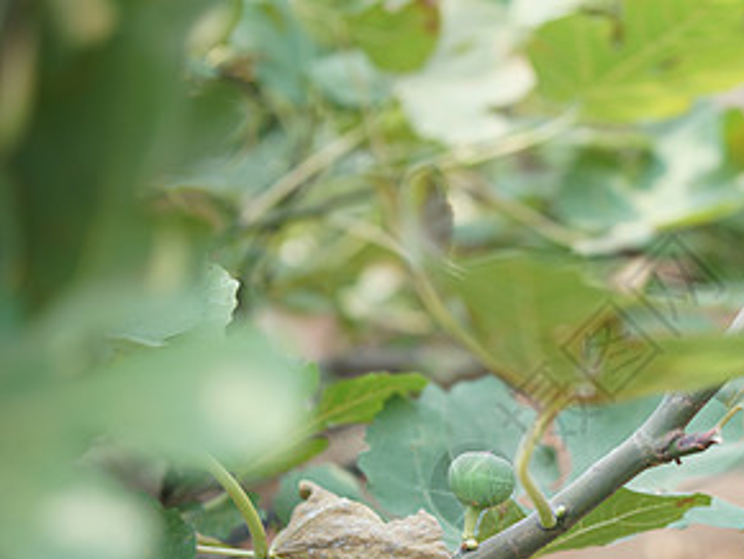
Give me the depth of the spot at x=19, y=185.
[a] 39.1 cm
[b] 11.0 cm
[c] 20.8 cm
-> a
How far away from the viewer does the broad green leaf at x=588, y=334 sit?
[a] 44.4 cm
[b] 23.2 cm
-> a
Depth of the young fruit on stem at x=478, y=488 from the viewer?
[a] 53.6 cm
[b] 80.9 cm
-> a
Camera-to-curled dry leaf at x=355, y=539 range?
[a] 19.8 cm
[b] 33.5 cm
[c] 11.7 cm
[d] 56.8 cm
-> d
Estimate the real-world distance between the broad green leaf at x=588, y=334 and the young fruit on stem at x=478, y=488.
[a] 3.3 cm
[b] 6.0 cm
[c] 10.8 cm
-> c
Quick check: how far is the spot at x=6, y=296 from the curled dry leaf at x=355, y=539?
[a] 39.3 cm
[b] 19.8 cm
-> b
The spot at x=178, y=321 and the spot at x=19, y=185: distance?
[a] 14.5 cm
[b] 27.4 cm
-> a
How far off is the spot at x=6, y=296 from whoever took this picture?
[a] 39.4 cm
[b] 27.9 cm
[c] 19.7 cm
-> a
